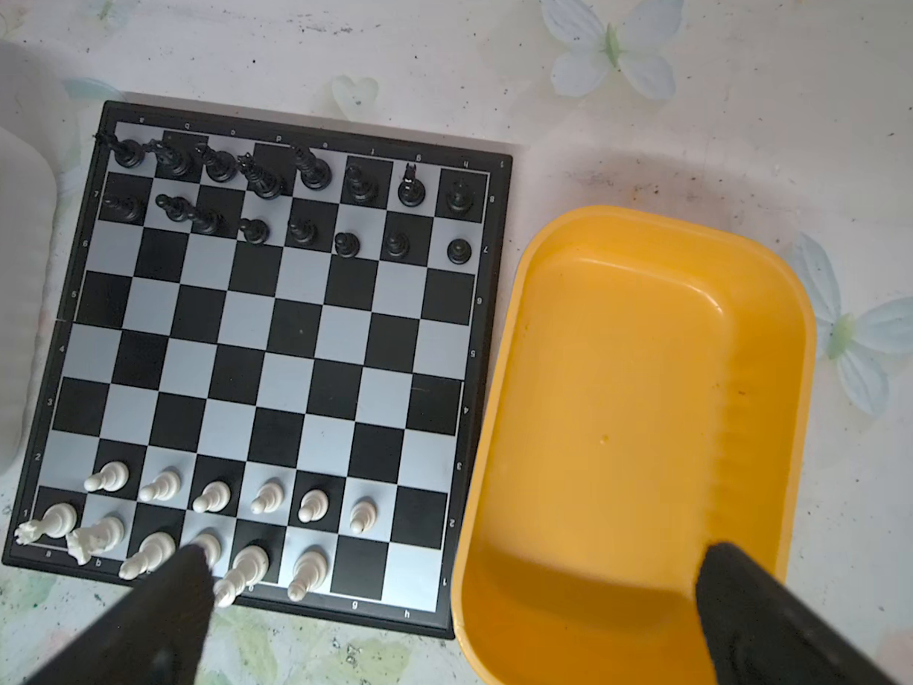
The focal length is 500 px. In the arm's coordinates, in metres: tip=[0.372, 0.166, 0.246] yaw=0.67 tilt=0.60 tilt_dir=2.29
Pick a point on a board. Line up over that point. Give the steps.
Board: at (266, 354)
Spot straight below the gripper: (462, 421)
Offset right in the picture: about -0.125 m
Offset up in the picture: about 0.040 m
Picture right, in the arm's axes = (cos(yaw), sin(yaw)) = (cos(0.67), sin(0.67)) = (0.784, 0.621)
Picture up, in the arm's axes = (-sin(yaw), cos(yaw)) = (-0.621, 0.784)
Move = offset right * picture right + offset up * picture up = -0.125 * (0.784, 0.621) + 0.040 * (-0.621, 0.784) = (-0.123, -0.046) m
New position = tip + move = (0.372, 0.166) + (-0.123, -0.046) = (0.249, 0.120) m
Distance to move = sqrt((-0.123)^2 + (-0.046)^2) = 0.131 m
Lined up already (within 0.02 m)? 0.131 >= 0.02, so no
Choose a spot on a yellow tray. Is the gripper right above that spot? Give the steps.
Yellow tray: at (646, 392)
Spot straight below the gripper: (462, 421)
Offset right in the picture: about 0.119 m
Offset up in the picture: about 0.015 m
Picture right, in the arm's axes = (cos(yaw), sin(yaw)) = (cos(0.67), sin(0.67)) = (0.784, 0.621)
Picture up, in the arm's axes = (-sin(yaw), cos(yaw)) = (-0.621, 0.784)
Move = offset right * picture right + offset up * picture up = 0.119 * (0.784, 0.621) + 0.015 * (-0.621, 0.784) = (0.084, 0.086) m
New position = tip + move = (0.372, 0.166) + (0.084, 0.086) = (0.456, 0.252) m
Distance to move = sqrt(0.084^2 + 0.086^2) = 0.120 m
Lined up (within 0.02 m)? 0.120 >= 0.02, so no
